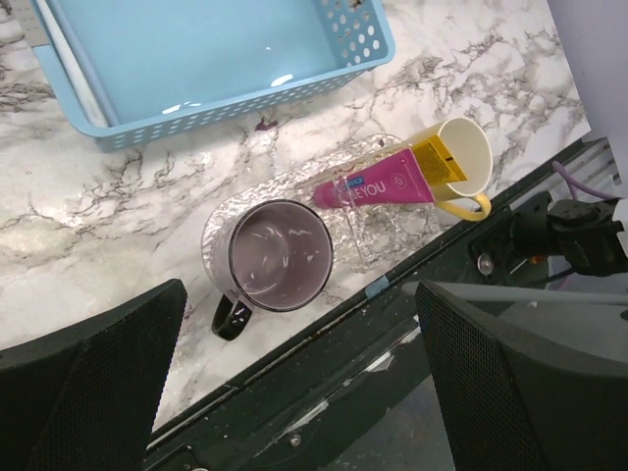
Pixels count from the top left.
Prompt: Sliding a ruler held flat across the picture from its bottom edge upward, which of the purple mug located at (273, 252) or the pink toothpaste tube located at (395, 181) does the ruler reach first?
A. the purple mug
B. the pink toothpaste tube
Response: A. the purple mug

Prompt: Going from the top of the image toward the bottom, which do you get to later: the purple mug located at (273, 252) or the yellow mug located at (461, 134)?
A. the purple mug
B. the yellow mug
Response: A. the purple mug

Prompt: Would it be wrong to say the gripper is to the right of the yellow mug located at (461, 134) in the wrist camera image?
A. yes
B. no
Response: A. yes

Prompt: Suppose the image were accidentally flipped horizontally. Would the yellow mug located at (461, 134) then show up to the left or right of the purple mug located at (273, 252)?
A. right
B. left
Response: B. left

